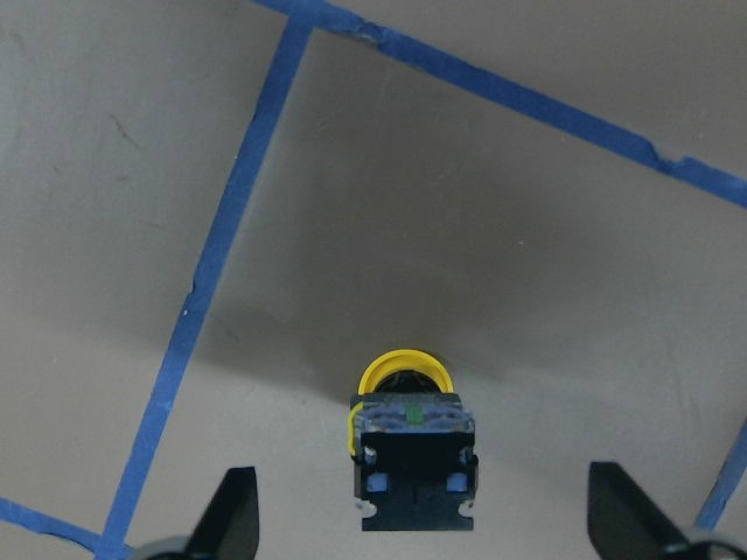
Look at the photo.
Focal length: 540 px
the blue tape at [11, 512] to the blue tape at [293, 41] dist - 23.4 centimeters
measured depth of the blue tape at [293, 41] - 21.0 centimeters
